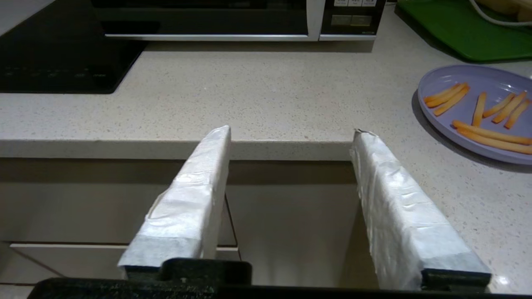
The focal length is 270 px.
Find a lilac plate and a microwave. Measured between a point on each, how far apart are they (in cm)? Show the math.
Lilac plate: pixel (490, 80), depth: about 39.2 cm
Microwave: pixel (144, 20), depth: about 44.7 cm
Difference across the image: about 55.5 cm
Depth difference = 44.7 - 39.2 = 5.5 cm
Straight-line distance = sqrt(difference across the image^2 + depth difference^2) = sqrt(55.5^2 + 5.5^2) = 55.8 cm
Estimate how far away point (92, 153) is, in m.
0.364
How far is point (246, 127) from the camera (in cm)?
34.5
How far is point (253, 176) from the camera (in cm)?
38.9
